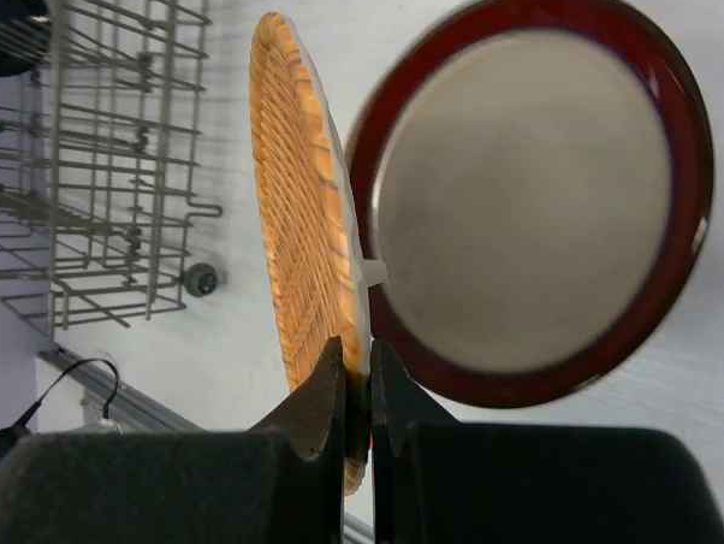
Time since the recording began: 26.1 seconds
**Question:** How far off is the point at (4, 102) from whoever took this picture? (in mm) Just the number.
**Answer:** 699

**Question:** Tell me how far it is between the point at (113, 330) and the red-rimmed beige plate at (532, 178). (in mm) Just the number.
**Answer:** 611

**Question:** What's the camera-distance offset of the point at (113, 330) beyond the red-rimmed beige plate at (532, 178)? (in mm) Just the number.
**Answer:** 410

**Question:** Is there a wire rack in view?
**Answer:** Yes, at the upper left.

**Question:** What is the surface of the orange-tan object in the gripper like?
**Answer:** It has a ridged, woven-looking texture with a scalloped or braided edge.

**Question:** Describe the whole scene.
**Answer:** A black gripper holds a thin, orange-tan object with a pale back, seen nearly edge-on. Beside it on a white surface is a round plate with a dark red rim and a beige center. A metal wire rack stands at the upper left, and a thin black cable is visible at the lower left.

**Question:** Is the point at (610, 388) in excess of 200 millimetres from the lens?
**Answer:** Yes.

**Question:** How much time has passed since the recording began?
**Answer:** 26.1 seconds

